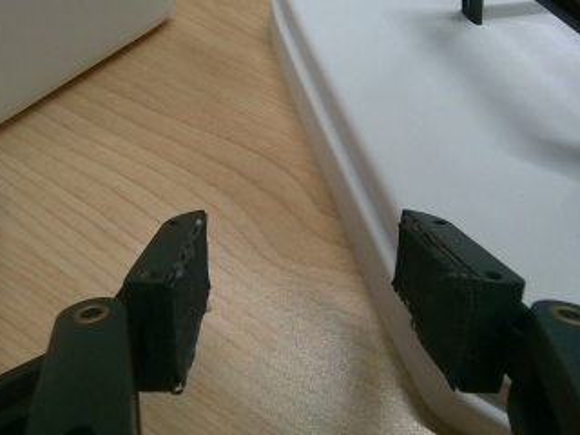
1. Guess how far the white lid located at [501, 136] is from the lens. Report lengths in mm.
141
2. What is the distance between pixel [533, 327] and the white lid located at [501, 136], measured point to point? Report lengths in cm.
9.5
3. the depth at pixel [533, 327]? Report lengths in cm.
6.6
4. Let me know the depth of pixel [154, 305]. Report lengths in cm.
6.8
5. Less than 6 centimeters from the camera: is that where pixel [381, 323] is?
nope
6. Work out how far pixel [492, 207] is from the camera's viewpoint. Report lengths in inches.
4.8
